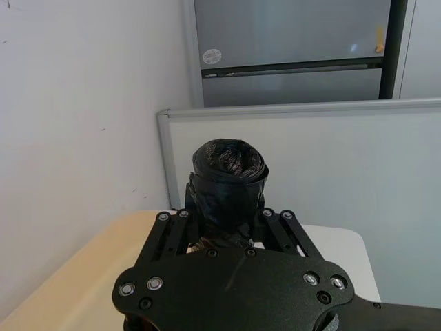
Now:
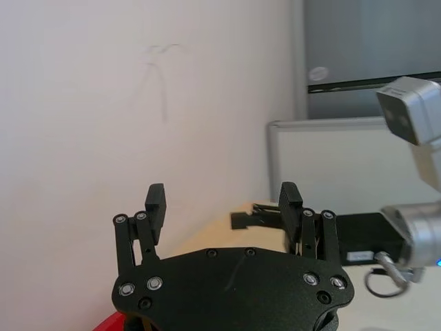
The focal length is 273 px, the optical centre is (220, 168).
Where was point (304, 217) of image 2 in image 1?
on the gripper
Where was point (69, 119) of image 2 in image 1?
out of view
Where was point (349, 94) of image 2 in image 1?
[244, 80]
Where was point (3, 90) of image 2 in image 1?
out of view
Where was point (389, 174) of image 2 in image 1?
[286, 164]
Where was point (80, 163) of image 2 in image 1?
out of view
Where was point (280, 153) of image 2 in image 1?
[174, 147]
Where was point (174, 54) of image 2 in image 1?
out of view
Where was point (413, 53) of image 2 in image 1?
[301, 40]
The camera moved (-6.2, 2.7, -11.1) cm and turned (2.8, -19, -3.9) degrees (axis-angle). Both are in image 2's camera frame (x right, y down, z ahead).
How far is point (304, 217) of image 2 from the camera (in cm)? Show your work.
In image 1: it moves with the camera, so can't triangulate
Estimated depth ≈ 14.9 cm
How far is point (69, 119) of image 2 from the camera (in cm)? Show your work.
In image 1: out of view, so can't triangulate
Estimated depth ≈ 38.7 cm
